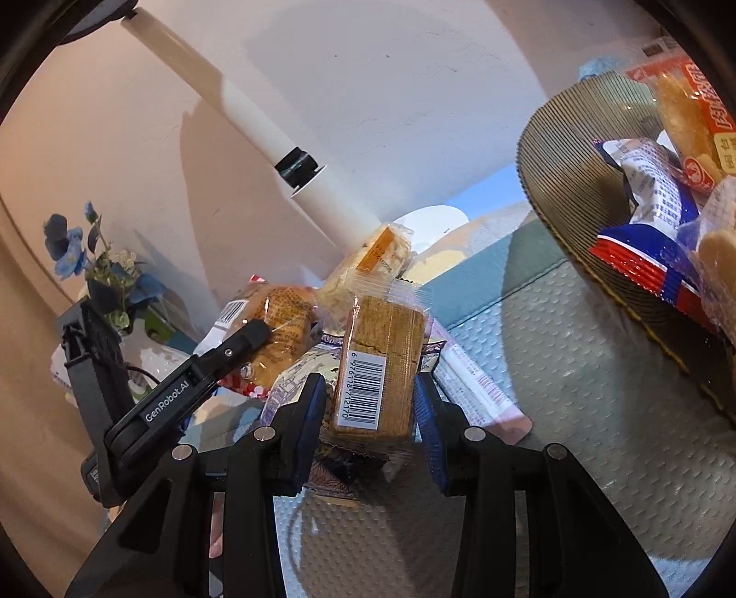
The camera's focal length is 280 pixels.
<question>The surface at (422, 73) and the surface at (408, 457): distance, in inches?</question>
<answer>approx 13.0 in</answer>
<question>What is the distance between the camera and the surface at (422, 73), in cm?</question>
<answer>I'd say 21.3 cm.</answer>
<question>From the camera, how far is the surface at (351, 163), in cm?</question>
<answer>I'd estimate 28.6 cm.</answer>
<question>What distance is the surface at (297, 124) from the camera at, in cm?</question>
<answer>25.7 cm.</answer>
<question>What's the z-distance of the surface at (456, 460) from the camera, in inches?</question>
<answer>I'd estimate 2.7 in.</answer>
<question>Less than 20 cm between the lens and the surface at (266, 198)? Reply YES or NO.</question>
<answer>NO.</answer>
